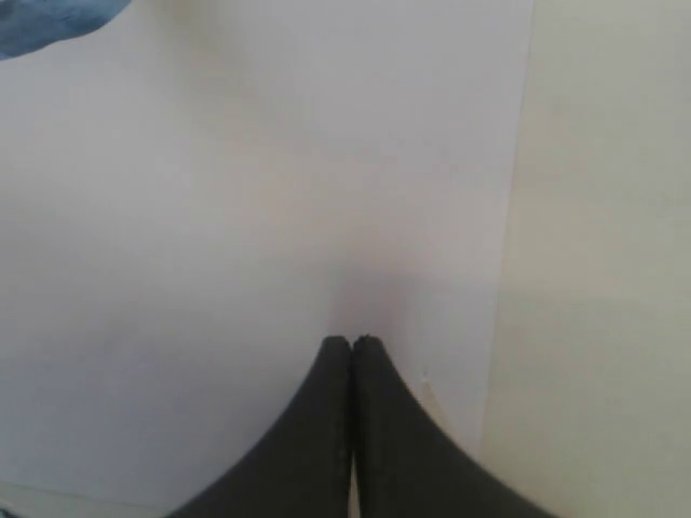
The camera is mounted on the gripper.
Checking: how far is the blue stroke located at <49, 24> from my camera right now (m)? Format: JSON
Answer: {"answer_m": 0.15}
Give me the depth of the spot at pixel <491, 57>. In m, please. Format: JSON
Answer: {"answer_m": 0.16}
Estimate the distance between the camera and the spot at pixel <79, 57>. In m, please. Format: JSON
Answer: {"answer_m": 0.15}
